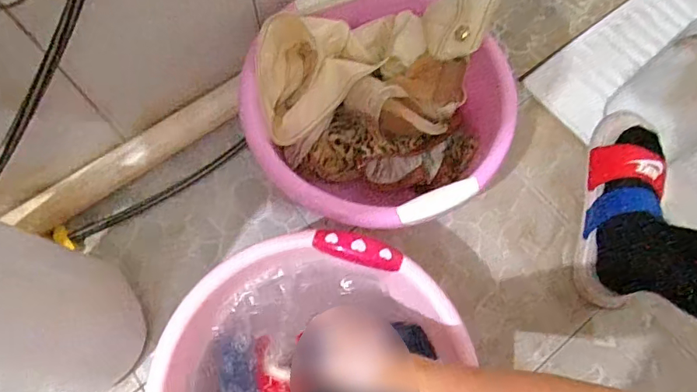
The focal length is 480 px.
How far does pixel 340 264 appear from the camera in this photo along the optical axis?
57.9cm

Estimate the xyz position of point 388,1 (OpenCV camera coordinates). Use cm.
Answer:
(5.5, -26.6, 65.1)

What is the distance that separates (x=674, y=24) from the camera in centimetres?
83.3

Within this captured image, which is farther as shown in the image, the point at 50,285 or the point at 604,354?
the point at 604,354

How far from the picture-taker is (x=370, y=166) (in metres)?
0.646

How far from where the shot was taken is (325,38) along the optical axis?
601mm

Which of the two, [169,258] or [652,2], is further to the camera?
[652,2]

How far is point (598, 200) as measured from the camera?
2.139 feet

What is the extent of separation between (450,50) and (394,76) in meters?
0.077

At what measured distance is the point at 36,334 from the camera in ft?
1.664

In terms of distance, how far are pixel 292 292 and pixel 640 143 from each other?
0.501 metres

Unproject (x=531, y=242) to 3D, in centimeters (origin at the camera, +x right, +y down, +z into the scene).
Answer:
(26.3, 6.6, 68.8)

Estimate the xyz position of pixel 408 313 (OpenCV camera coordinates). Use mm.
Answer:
(70, 136, 554)

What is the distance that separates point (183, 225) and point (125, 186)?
0.101 m

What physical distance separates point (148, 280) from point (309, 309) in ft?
0.818

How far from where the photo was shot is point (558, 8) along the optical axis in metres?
0.835

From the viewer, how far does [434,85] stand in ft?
2.102

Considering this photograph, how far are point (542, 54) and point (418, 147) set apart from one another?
0.328 m

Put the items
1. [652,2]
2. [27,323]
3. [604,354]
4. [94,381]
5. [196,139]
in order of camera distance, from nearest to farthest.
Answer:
1. [27,323]
2. [94,381]
3. [604,354]
4. [196,139]
5. [652,2]

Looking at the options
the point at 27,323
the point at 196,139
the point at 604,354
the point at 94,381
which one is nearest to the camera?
the point at 27,323

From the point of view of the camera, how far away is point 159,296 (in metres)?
0.649

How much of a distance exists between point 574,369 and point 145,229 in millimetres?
612

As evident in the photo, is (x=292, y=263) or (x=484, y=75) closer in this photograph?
(x=292, y=263)
